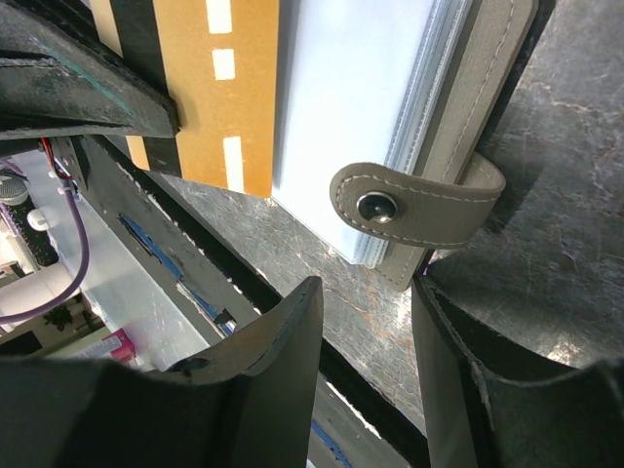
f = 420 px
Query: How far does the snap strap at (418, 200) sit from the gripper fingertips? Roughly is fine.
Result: 0.06 meters from the fingertips.
